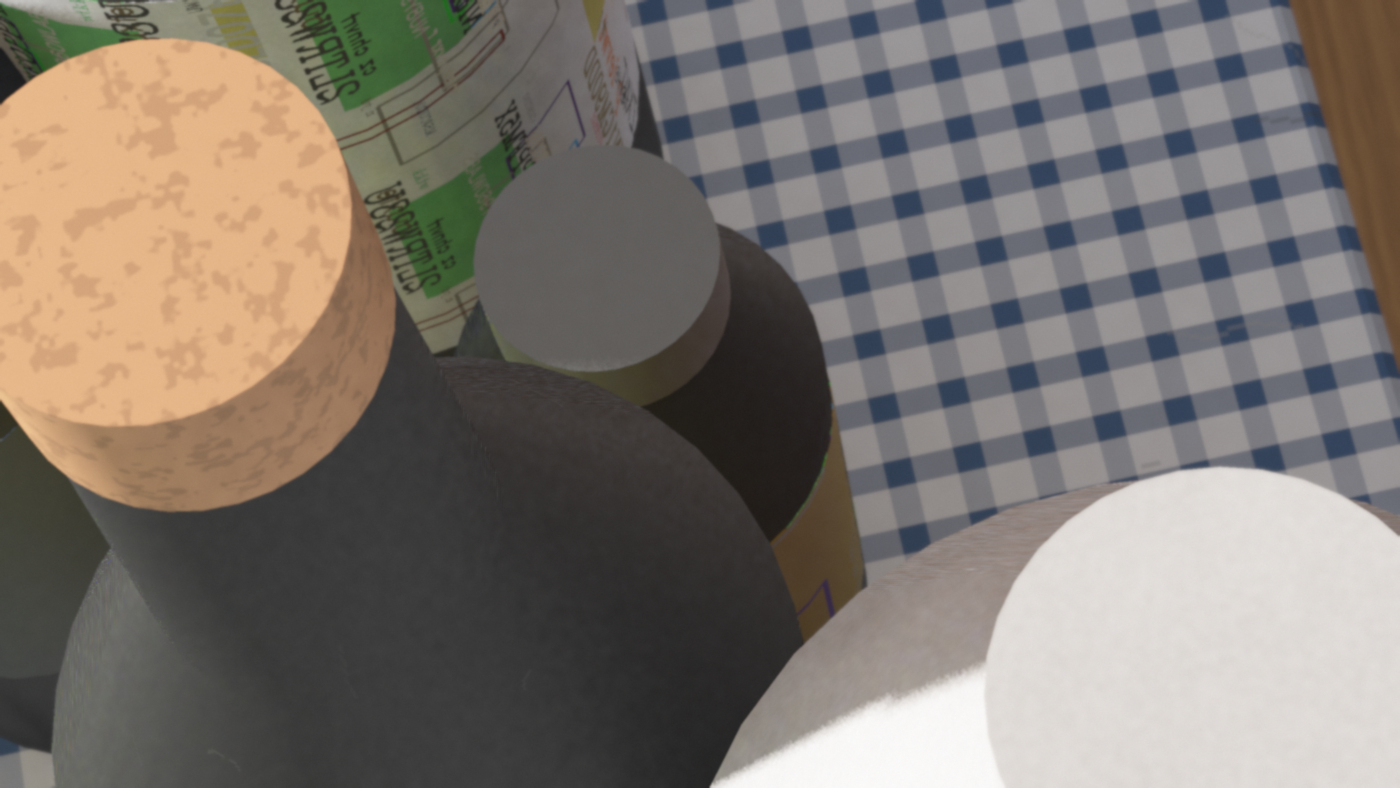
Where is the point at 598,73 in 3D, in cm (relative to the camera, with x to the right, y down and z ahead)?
(-1.4, -4.5, 51.9)

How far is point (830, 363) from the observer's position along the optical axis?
1.887 feet

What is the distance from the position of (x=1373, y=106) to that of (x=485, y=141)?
1.043 m

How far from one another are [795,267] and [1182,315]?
61 millimetres

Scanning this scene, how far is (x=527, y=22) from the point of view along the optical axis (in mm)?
483

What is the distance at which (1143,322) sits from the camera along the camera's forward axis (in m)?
0.572

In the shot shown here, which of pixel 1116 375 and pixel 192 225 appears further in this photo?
pixel 1116 375

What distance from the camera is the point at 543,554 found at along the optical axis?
320mm

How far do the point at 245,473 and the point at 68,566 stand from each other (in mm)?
239

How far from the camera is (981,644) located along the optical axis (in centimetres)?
27.1

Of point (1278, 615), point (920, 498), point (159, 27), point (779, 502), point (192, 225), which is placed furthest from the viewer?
point (920, 498)

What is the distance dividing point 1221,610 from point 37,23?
251 millimetres

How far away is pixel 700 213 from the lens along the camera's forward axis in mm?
443

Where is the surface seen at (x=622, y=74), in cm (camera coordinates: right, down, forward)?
(-1.1, -4.7, 53.4)

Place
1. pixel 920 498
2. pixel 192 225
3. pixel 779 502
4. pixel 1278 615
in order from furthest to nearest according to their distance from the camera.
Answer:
pixel 920 498
pixel 779 502
pixel 192 225
pixel 1278 615

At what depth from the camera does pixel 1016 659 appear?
0.229 m

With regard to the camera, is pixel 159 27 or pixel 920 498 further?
pixel 920 498

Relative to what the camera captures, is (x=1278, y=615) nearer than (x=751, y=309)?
Yes

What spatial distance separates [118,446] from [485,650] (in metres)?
0.065

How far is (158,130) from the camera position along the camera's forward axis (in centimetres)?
26.1

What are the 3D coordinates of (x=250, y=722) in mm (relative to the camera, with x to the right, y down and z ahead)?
(-39, 28, 314)

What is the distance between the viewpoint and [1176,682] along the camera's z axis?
227 millimetres
